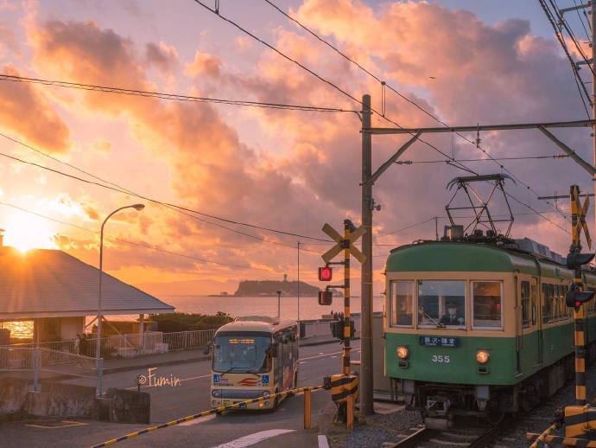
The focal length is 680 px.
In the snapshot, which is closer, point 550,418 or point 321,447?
point 321,447

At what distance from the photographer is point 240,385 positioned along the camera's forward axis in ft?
68.0

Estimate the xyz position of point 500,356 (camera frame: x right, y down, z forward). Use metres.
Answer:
(3.90, 2.56, 13.09)

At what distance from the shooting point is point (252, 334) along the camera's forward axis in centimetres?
2141

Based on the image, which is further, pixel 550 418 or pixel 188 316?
pixel 188 316

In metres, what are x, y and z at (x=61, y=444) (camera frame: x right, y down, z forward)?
(-5.01, 4.68, 14.41)

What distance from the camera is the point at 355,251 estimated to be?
14805 mm

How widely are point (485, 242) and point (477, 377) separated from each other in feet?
11.5

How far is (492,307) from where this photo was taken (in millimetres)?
13414

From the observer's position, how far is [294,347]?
25.9m

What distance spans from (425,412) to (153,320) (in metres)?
37.9

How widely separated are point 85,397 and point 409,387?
33.9 ft

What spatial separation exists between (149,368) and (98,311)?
4068mm

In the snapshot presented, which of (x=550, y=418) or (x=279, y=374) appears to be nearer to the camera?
(x=550, y=418)

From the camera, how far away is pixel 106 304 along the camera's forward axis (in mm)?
38656

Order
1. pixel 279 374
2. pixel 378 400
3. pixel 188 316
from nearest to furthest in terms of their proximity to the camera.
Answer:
pixel 378 400 → pixel 279 374 → pixel 188 316

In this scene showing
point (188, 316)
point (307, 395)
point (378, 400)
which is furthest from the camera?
point (188, 316)

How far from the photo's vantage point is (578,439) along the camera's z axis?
1073 centimetres

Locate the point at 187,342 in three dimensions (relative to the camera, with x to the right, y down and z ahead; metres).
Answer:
(-7.09, 7.59, 43.41)

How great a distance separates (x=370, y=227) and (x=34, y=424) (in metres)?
10.2

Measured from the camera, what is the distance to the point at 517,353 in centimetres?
1338

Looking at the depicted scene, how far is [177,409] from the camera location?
2284 centimetres

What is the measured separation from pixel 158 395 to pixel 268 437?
13807mm
